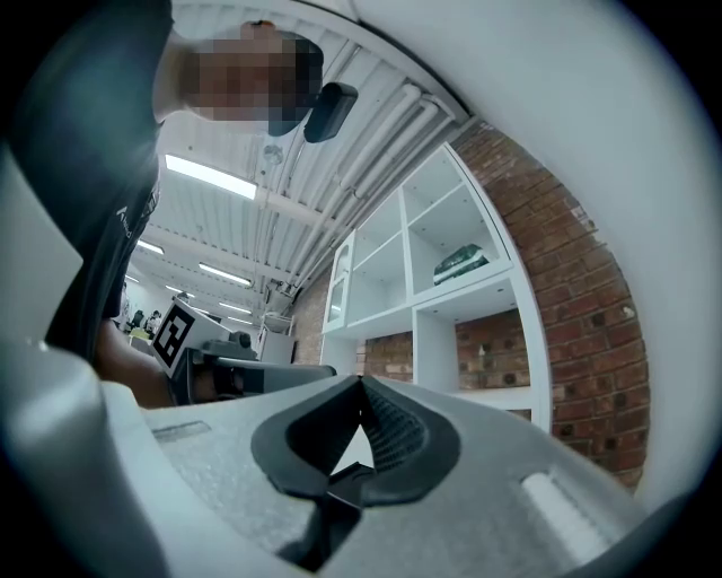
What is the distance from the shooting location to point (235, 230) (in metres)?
2.55

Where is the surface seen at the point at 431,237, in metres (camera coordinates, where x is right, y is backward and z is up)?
(0.292, -0.672, 0.209)

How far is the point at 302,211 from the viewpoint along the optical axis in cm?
205.8

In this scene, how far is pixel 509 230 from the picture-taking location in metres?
0.56

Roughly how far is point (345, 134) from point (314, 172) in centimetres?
56.1

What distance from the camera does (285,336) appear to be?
278.4cm

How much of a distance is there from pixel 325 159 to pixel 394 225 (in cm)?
126.2

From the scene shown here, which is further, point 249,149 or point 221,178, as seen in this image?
point 249,149

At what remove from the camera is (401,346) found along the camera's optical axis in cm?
89.9

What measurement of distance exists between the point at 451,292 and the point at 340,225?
1.71 m

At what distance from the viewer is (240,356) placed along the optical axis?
15.3cm

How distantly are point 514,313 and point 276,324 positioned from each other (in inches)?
158.94

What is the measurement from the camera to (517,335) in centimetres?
44.7

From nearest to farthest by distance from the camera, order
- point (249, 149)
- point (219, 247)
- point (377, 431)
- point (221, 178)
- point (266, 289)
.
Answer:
1. point (377, 431)
2. point (221, 178)
3. point (249, 149)
4. point (219, 247)
5. point (266, 289)

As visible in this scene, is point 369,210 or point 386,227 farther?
point 369,210

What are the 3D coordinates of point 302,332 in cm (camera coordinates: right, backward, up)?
(-99.9, -274.5, -76.4)

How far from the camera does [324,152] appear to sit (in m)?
1.49

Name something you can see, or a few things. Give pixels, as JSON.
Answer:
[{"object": "brick wall", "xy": [586, 304]}]
